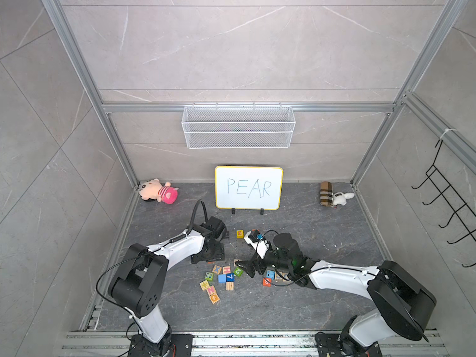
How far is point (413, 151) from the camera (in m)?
0.876
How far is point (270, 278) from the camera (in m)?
0.891
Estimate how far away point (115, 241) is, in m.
1.068
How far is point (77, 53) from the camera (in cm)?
77.8
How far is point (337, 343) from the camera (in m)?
0.756
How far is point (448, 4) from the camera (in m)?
0.696
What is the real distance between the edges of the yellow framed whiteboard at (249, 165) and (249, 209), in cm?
20.4
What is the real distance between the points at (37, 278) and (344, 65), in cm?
120.9
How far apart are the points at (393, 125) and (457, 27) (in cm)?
34.4
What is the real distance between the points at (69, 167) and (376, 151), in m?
1.276
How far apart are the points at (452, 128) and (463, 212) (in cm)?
26.2
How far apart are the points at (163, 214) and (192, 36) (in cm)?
72.4
